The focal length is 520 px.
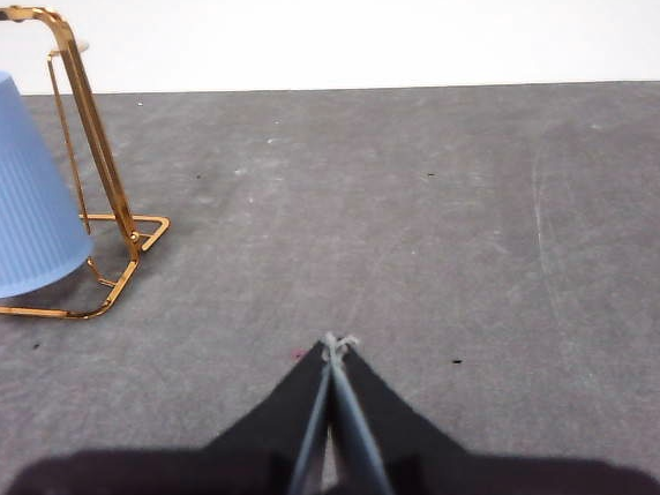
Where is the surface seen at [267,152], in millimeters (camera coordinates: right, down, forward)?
(-66, -99, 544)

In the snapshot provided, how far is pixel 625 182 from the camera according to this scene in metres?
0.453

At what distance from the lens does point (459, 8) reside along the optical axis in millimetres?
666

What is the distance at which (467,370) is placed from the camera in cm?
28.0

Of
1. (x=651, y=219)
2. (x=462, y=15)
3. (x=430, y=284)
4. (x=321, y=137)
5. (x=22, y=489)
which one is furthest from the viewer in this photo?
(x=462, y=15)

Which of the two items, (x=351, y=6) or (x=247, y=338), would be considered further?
(x=351, y=6)

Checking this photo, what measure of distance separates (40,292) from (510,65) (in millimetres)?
619

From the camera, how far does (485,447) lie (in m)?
0.241

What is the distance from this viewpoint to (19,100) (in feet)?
0.915

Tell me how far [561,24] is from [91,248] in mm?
628

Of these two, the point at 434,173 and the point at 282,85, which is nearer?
the point at 434,173

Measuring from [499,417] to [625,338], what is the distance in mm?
100

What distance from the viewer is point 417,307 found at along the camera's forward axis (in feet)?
1.070

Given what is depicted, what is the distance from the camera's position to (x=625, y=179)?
0.457 m

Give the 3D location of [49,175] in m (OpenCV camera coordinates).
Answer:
(-0.156, -0.040, 0.294)

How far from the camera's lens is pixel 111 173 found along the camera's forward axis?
1.137ft

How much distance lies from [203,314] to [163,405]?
0.235 ft

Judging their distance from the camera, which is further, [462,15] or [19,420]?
[462,15]

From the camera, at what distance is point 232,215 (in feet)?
1.433

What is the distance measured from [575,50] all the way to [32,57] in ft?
2.416

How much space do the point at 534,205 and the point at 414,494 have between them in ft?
1.326

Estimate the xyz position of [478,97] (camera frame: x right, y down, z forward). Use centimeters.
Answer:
(18.9, -19.2, 66.5)

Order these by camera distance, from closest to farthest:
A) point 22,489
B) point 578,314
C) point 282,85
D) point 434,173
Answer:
point 22,489 → point 578,314 → point 434,173 → point 282,85
